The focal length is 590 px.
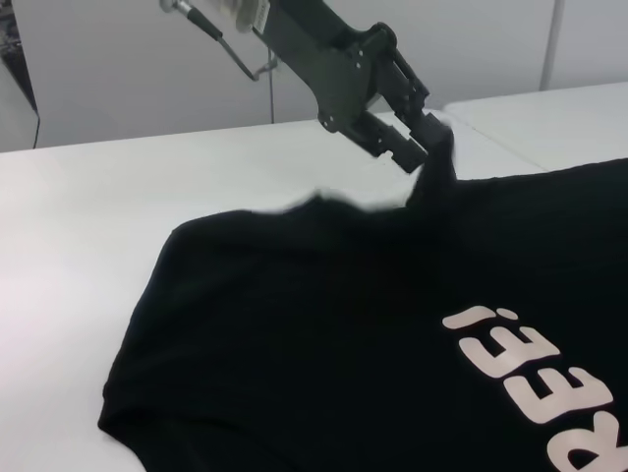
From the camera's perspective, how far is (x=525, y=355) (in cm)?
35.8

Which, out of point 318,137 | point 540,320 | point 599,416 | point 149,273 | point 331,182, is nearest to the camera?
point 599,416

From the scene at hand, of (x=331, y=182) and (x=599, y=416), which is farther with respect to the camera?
(x=331, y=182)

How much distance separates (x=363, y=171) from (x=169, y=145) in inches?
9.17

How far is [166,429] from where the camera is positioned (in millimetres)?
311

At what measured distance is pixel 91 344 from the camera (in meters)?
0.378

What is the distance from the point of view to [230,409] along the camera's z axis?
0.321 m

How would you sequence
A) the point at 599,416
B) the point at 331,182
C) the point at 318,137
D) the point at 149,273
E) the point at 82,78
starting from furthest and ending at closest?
the point at 82,78 > the point at 318,137 > the point at 331,182 > the point at 149,273 > the point at 599,416

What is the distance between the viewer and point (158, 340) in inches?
14.56

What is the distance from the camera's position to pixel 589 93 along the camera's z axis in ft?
2.702

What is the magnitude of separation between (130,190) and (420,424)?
15.06 inches

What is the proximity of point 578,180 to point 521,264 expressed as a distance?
175 mm

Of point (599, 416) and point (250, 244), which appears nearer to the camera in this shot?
point (599, 416)

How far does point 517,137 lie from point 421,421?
463 millimetres

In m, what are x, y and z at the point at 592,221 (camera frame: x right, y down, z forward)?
(0.233, -0.012, 0.501)

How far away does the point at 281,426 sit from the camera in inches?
12.22

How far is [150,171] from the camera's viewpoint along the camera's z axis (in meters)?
0.621

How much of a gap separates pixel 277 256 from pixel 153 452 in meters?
0.189

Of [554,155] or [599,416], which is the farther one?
[554,155]

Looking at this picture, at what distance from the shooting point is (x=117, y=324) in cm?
39.6

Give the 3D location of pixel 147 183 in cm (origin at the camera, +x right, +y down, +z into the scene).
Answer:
(-16.5, -5.2, 59.5)

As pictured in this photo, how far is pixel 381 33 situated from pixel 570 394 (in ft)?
0.816

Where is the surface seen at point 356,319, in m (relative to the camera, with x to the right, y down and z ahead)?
(0.028, 0.055, 0.391)
